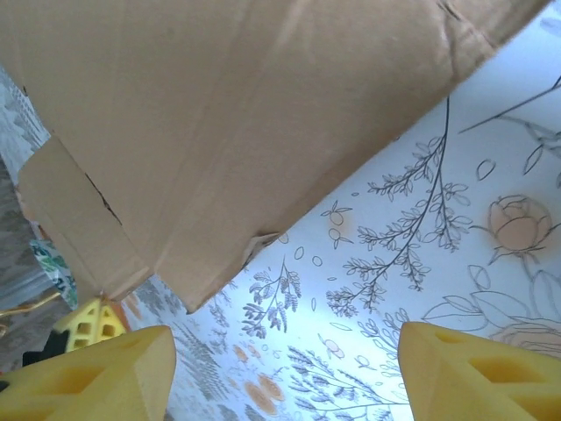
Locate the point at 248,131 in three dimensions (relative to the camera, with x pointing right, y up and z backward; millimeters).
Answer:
(-15, 35, -152)

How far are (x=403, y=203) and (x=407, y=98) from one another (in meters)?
0.038

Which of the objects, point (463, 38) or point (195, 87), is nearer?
point (463, 38)

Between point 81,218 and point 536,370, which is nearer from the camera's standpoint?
point 536,370

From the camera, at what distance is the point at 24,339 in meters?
0.790

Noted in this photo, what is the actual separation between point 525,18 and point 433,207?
5.9 centimetres

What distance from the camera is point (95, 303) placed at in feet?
0.936

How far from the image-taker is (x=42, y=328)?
816 mm

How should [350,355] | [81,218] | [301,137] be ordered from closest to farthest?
[301,137] < [350,355] < [81,218]

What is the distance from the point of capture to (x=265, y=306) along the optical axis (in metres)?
0.230

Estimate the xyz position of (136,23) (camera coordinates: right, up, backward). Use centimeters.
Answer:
(-7.1, 9.1, -16.4)

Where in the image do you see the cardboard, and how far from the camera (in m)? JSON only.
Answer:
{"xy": [246, 115], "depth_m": 0.148}

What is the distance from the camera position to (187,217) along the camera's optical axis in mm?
219

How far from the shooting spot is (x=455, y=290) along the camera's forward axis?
128 millimetres

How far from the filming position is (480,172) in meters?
0.103

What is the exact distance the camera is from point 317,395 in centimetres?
24.0

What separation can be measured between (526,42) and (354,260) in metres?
0.101

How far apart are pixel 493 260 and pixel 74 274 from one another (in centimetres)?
32.6
